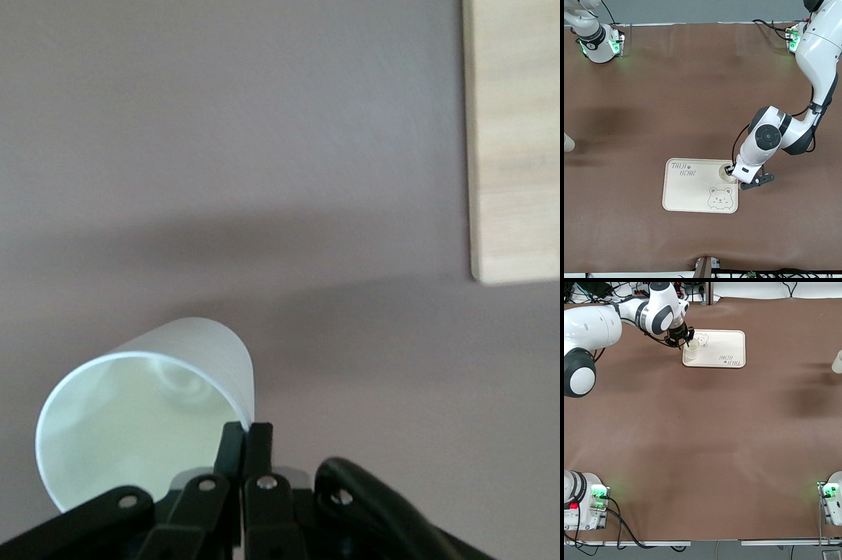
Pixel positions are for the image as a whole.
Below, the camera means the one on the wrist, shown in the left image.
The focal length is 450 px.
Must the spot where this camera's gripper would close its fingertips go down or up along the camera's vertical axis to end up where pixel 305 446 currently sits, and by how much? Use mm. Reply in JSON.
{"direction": "down", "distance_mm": 54}

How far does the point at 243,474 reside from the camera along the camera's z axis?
125mm

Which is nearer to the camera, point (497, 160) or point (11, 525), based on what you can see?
point (497, 160)

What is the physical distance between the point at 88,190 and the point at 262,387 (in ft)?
0.553

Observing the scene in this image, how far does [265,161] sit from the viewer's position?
0.269 meters

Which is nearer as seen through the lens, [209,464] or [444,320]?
[209,464]

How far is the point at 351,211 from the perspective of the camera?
0.272 meters

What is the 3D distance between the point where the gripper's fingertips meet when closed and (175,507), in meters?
0.059

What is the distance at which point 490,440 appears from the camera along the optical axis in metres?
0.300

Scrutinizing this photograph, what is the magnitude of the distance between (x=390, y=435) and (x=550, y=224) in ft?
0.541

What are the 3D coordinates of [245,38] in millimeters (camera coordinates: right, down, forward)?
(-19, -136, 253)

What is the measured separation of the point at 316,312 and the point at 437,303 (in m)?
0.075

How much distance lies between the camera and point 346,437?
307 millimetres

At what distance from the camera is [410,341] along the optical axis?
0.288m

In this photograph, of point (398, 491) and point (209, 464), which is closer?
point (209, 464)

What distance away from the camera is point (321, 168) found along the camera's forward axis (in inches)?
10.52

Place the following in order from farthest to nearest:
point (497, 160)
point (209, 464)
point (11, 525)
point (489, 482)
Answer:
1. point (11, 525)
2. point (489, 482)
3. point (497, 160)
4. point (209, 464)

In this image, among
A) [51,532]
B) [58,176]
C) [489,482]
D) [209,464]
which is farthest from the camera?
[489,482]

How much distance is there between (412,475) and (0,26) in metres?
0.384

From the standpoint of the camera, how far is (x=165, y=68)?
260 millimetres

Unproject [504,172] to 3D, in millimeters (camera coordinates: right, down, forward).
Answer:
(123, -59, 247)

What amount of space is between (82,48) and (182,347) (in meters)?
0.197

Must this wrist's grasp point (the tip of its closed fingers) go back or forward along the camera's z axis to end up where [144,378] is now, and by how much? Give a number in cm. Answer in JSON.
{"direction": "forward", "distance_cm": 7.6}

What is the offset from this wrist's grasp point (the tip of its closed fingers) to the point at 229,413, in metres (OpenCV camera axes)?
(-0.016, 0.013, 0.083)

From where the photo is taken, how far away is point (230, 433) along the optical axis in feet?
0.487

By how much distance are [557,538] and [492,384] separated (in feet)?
0.423

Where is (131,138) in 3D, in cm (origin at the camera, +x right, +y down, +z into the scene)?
(-8.9, -8.5, 27.0)
